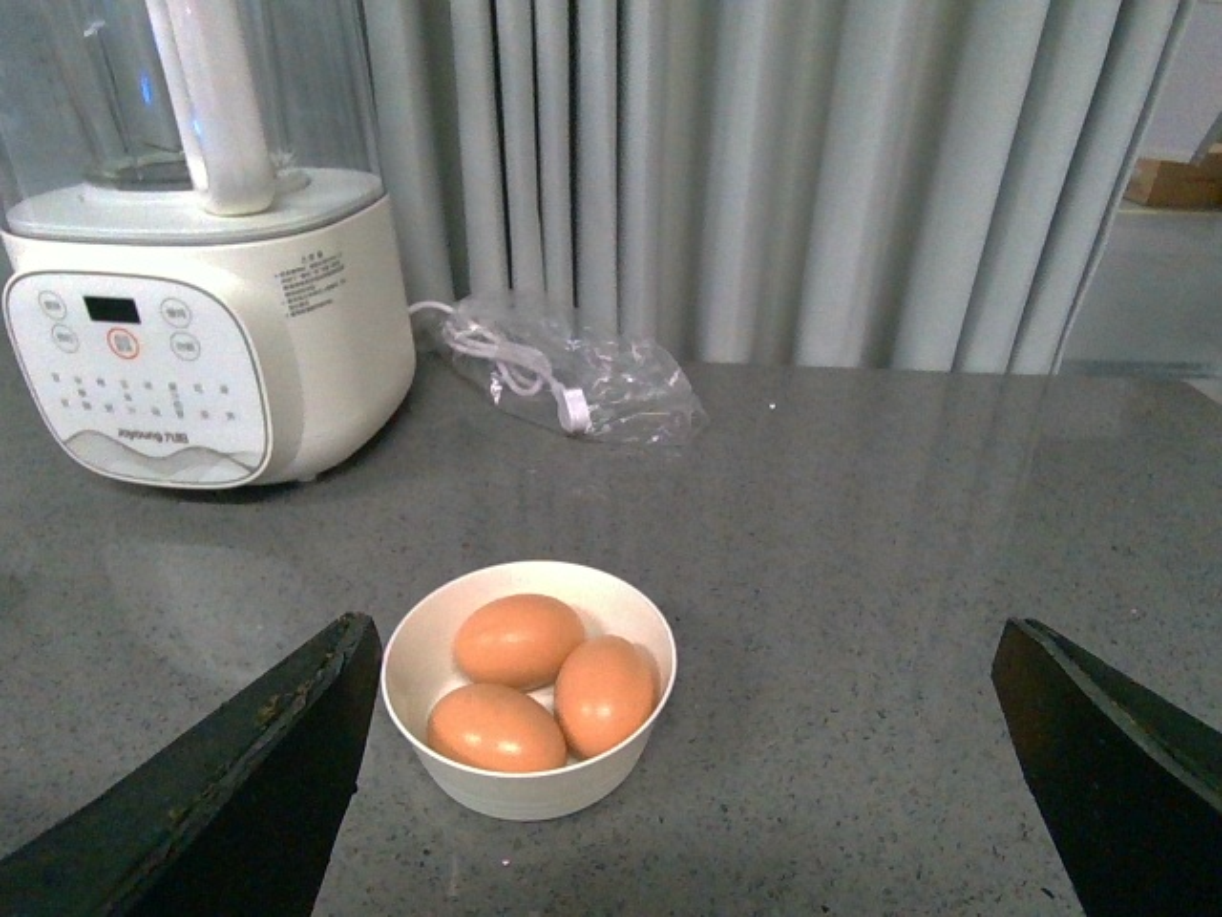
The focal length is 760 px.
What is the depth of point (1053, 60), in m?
0.555
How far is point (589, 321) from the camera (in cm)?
68.7
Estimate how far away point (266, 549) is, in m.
0.450
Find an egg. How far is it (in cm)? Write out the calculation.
Pixel: (516, 640)
Opposite edges: (459, 629), (572, 650)
Span in pixels = √((572 - 459)² + (650 - 629)²) = 115 px
Actual span ≈ 5.2 cm
Distance from the camera = focal length · actual span / span in pixels = 760 · 5.2 / 115 = 34.4 cm
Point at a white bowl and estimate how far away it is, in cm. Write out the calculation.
Pixel: (422, 673)
Opposite edges: (401, 621), (645, 744)
Span in pixels = √((645 - 401)² + (744 - 621)²) = 273 px
Actual span ≈ 11.7 cm
Distance from the camera = focal length · actual span / span in pixels = 760 · 11.7 / 273 = 32.6 cm
